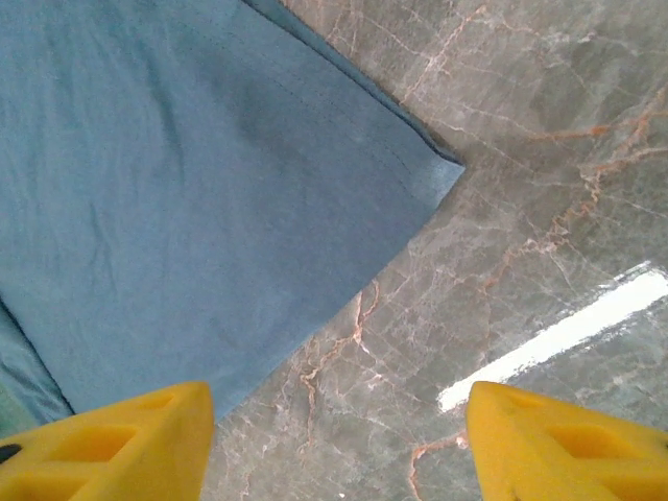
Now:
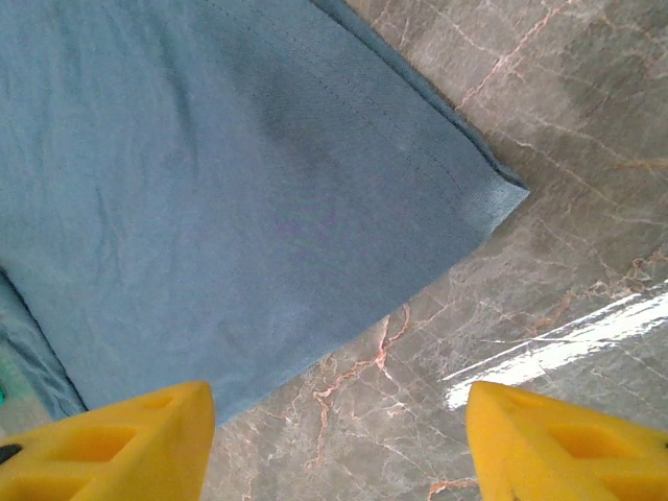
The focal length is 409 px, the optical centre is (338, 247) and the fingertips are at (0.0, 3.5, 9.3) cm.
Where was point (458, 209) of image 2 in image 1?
[408, 188]
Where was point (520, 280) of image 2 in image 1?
[467, 246]
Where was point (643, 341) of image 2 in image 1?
[570, 288]
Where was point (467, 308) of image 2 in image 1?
[426, 277]
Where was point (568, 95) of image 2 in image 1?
[485, 85]
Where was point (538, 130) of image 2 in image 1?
[466, 116]
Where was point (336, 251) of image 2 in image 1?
[310, 237]
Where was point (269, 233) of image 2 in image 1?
[251, 227]
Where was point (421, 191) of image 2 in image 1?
[377, 176]
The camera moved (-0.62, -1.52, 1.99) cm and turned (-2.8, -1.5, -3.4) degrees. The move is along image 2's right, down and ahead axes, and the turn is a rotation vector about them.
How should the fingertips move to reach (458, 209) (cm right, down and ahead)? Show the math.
In image 1: (408, 188)
Lens distortion: small
Without the rotation = (408, 188) rotated by (2.8, 1.5, 3.4) degrees = (424, 172)
Shift in y = 172 - 209 = -37 px
Pixels from centre = 172 - 247 = -75 px
Depth = (focal length * move down - pixels from centre * move ahead) / shift = (409 * (-1.52) - (-75) * 1.99) / (-37) = (-621.68 - (-149.25)) / (-37) = -472.43 / (-37) = 12.8 cm
Right of the camera = (x - centre x) * depth / focal length = (458 - 338) * 12.8 / 409 = 3.8 cm
Down from the camera = (y - centre y) * depth / focal length = (209 - 247) * 12.8 / 409 = -1.2 cm
Offset = (right, down, depth) - fingertips = (3.8, -1.2, 12.8) - (0.0, 3.5, 9.3) = (3.8, -4.7, 3.5) cm
Between the fingers? no
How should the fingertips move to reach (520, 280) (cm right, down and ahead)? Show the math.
In image 1: (467, 246)
Lens distortion: small
Without the rotation = (467, 246) rotated by (2.8, 1.5, 3.4) degrees = (479, 234)
Shift in y = 234 - 280 = -46 px
Pixels from centre = 234 - 247 = -13 px
Depth = (focal length * move down - pixels from centre * move ahead) / shift = (409 * (-1.52) - (-13) * 1.99) / (-46) = (-621.68 - (-25.87)) / (-46) = -595.81 / (-46) = 13.0 cm
Right of the camera = (x - centre x) * depth / focal length = (520 - 338) * 13.0 / 409 = 5.8 cm
Down from the camera = (y - centre y) * depth / focal length = (280 - 247) * 13.0 / 409 = 1.0 cm
Offset = (right, down, depth) - fingertips = (5.8, 1.0, 13.0) - (0.0, 3.5, 9.3) = (5.8, -2.5, 3.7) cm
Between the fingers? no
